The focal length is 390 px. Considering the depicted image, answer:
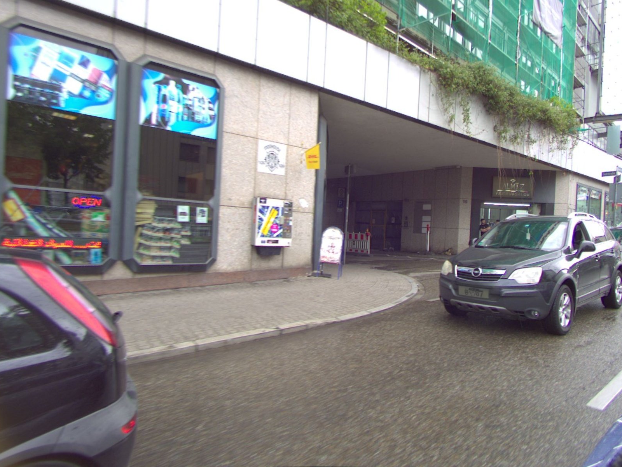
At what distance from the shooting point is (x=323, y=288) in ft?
27.1

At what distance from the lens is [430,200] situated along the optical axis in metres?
20.1

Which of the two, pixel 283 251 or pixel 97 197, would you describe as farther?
pixel 283 251

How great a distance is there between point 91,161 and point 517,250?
7043 millimetres

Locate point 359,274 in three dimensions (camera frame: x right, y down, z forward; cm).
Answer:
(128, 106, 1027)

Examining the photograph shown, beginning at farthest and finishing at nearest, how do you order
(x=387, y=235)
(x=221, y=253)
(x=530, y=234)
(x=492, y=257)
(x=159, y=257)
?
(x=387, y=235)
(x=221, y=253)
(x=159, y=257)
(x=530, y=234)
(x=492, y=257)

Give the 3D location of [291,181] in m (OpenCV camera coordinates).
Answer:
(-0.47, -1.19, 9.15)

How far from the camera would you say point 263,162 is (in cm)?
867

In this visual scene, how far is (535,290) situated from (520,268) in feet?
1.25

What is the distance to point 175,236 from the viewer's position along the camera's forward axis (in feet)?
24.8

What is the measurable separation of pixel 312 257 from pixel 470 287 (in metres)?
4.93

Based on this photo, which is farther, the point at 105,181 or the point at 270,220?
the point at 270,220

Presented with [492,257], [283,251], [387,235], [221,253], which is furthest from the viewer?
[387,235]

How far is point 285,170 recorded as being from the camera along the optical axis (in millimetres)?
9041

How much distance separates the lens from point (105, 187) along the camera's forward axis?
269 inches

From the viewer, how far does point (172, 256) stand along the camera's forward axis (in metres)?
7.50

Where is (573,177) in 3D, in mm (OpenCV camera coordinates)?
(12674, -2621, 18362)

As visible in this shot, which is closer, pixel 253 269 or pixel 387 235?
pixel 253 269

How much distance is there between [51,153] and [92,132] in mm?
13733

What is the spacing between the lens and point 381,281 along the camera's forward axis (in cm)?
954

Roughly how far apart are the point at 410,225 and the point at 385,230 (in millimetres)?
1962

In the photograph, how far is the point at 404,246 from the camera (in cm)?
2126

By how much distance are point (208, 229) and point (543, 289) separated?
594cm
